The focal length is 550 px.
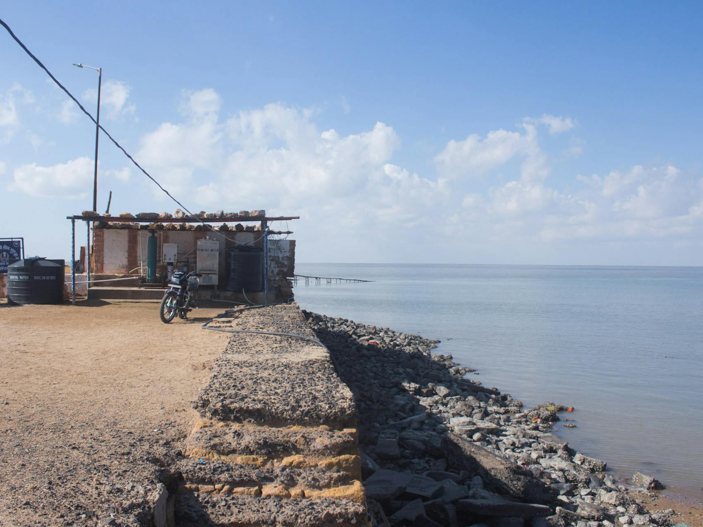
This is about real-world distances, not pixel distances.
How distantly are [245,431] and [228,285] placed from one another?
1133 cm

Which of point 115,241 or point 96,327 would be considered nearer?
point 96,327

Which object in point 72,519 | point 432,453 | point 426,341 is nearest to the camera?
point 72,519

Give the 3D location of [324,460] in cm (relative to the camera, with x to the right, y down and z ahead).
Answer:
(-19, 136, 376)

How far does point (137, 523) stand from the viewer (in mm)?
2682

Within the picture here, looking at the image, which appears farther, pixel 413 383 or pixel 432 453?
pixel 413 383

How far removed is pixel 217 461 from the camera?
3.68 m

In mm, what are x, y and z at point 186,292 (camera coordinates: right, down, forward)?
(-3491, 619, 11514)

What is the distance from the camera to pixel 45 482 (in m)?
3.03

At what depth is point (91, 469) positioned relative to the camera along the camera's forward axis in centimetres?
328

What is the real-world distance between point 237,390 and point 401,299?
42192 mm

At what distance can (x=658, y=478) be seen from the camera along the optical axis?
761 cm

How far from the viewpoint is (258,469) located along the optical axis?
3.66 m

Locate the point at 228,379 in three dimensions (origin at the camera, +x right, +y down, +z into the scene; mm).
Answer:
(-1104, 1041, 4875)

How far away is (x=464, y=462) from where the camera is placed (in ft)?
20.6

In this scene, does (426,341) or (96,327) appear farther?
(426,341)

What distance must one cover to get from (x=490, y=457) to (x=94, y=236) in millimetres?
13631

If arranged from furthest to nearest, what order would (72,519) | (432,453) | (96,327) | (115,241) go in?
(115,241), (96,327), (432,453), (72,519)

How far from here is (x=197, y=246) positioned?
1518 centimetres

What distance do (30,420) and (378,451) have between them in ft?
12.2

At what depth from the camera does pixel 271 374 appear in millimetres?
5154

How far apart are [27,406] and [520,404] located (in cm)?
887

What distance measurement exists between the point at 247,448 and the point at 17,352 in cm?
510
